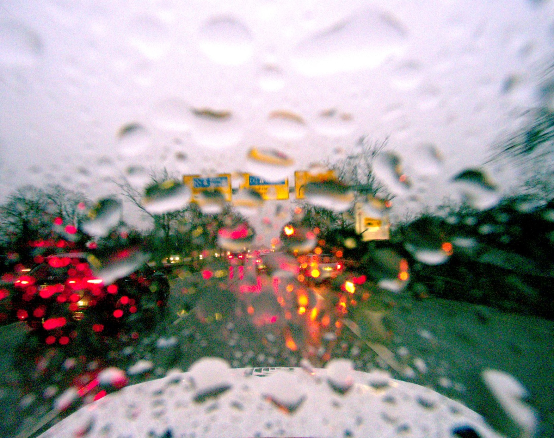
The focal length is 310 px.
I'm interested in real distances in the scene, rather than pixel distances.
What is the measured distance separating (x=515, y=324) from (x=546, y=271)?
6011 mm

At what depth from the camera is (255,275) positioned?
22061 mm

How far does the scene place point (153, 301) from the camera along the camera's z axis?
8.07 meters

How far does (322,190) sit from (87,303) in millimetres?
18322

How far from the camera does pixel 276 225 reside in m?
21.8

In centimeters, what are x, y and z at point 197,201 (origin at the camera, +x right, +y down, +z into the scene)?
(-566, -119, 2152)

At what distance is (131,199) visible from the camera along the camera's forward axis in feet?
97.8

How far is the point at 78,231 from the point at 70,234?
4.12 metres

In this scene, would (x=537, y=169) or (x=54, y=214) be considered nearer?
(x=537, y=169)

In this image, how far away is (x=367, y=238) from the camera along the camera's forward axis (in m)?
21.8

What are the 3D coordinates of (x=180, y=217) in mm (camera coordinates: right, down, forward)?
(-6826, -76, 21298)

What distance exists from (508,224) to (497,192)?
14.9 metres

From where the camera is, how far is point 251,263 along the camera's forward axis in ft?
70.9

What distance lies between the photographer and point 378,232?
21.9 m

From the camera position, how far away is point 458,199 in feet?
66.6

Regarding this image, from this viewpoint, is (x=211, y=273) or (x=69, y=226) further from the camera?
(x=69, y=226)

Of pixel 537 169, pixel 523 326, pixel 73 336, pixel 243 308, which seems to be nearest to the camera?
pixel 73 336

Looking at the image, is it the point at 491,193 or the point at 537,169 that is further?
the point at 491,193

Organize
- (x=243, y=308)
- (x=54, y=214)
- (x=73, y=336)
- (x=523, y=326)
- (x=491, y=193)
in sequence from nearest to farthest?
(x=73, y=336), (x=523, y=326), (x=243, y=308), (x=491, y=193), (x=54, y=214)

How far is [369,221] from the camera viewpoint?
72.1ft

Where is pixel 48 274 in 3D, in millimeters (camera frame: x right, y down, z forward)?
(-3884, 932, 4967)

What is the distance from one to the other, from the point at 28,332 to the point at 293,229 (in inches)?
708

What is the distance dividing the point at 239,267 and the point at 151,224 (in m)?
6.74
